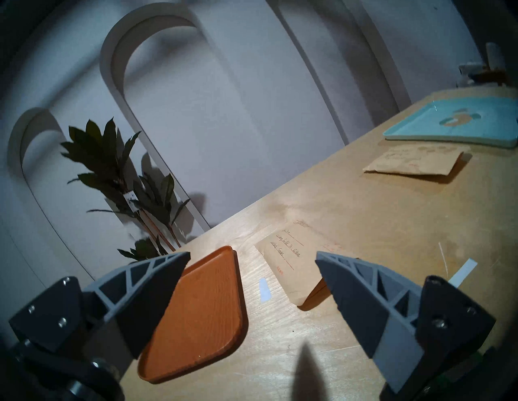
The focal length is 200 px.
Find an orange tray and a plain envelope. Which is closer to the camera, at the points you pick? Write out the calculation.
Orange tray: pixel (201, 315), depth ≈ 27.2 cm
Plain envelope: pixel (295, 257), depth ≈ 24.2 cm
Depths: 24.2 < 27.2
Answer: plain envelope
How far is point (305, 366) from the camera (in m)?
0.147
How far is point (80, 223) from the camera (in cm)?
151.3
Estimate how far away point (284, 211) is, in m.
0.437
